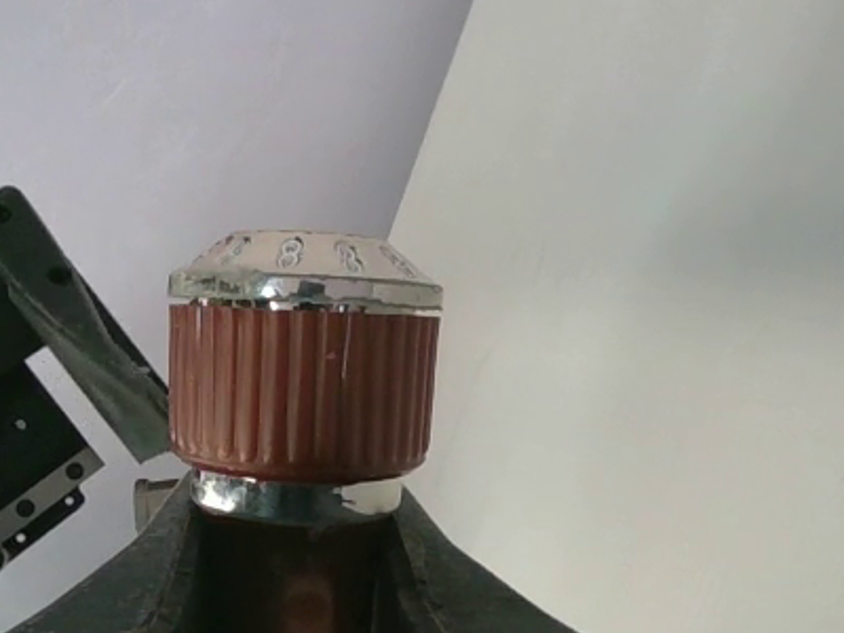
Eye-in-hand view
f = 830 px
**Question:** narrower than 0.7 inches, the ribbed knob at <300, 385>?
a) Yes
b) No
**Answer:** b)

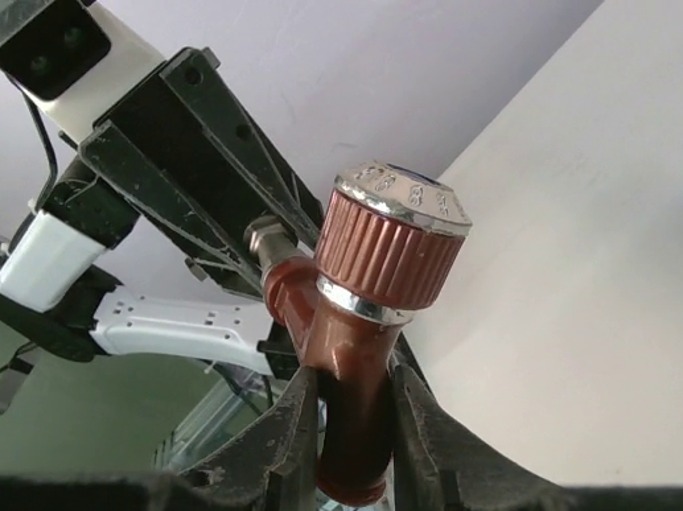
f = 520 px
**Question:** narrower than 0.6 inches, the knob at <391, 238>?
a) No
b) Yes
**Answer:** a)

